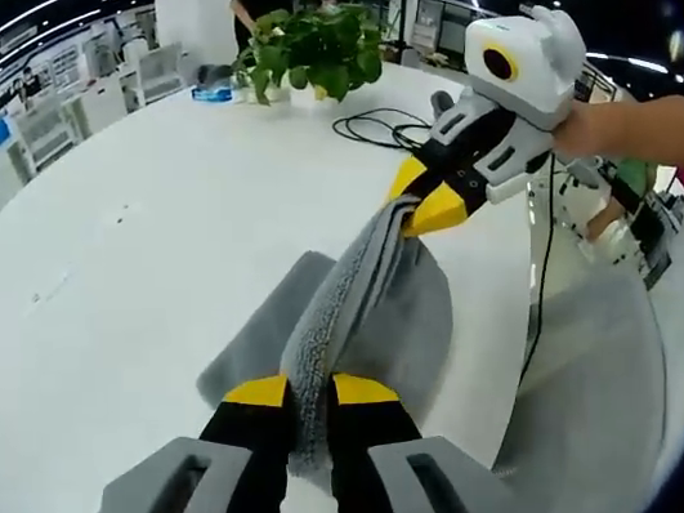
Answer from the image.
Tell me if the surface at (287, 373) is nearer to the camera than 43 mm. no
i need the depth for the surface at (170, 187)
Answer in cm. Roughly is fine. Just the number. 39
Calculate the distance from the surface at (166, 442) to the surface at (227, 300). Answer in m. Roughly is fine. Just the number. 0.17
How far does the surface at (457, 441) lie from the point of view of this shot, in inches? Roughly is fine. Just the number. 8
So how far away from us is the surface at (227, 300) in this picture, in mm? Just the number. 273
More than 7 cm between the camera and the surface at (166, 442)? yes
